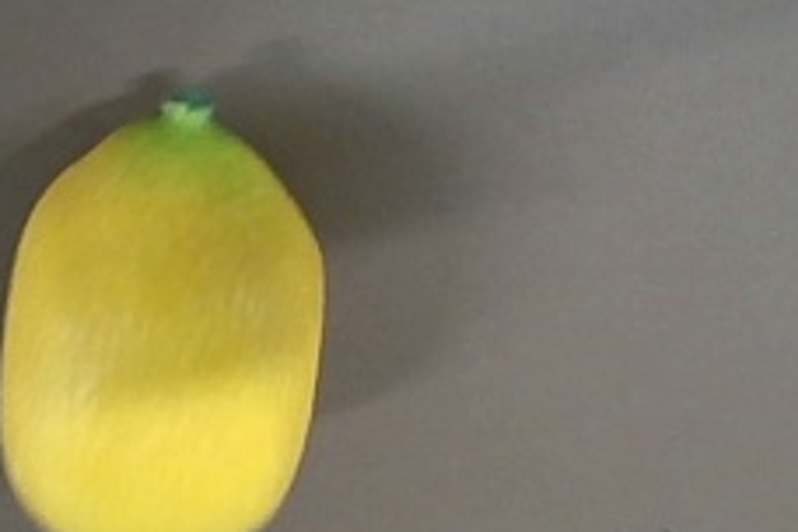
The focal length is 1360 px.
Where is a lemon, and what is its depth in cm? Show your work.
Location: (169, 288)
Edge pixels: (10, 312), (319, 346)
Span in the image = √((319 − 10)² + (346 − 312)²) = 311 px
Real span ≈ 5.7 cm
Distance = focal length × real span / span in the image = 1360 × 5.7 / 311 = 24.9 cm
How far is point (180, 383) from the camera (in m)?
0.238
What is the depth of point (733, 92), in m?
0.280
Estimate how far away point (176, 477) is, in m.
0.245
